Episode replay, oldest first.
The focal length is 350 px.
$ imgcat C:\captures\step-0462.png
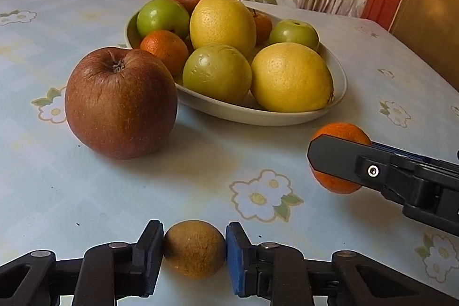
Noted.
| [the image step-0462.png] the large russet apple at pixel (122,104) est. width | 6.3 cm |
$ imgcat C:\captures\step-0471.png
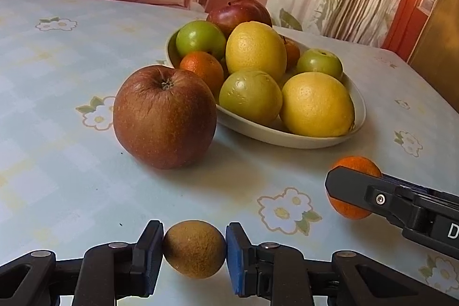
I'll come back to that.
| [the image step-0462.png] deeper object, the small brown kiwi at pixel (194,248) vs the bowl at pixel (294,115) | The bowl |
